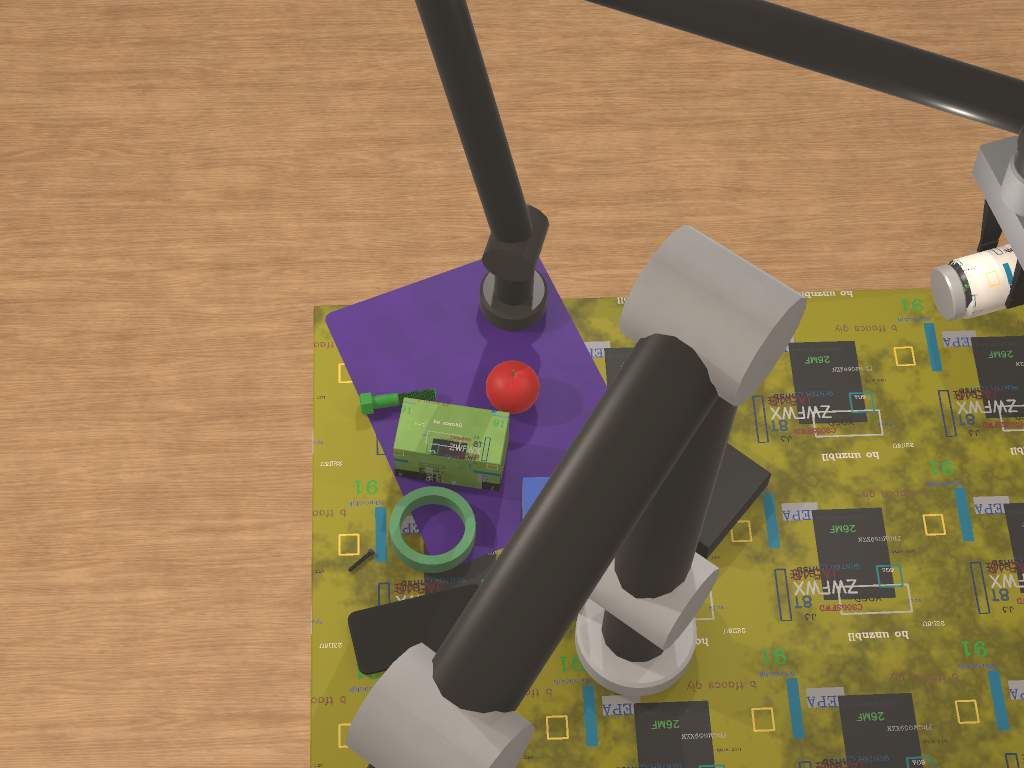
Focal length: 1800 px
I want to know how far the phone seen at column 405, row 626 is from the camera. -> 6.6 ft
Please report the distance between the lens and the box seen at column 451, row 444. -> 6.8 ft
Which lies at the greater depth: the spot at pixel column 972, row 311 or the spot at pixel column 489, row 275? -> the spot at pixel column 489, row 275
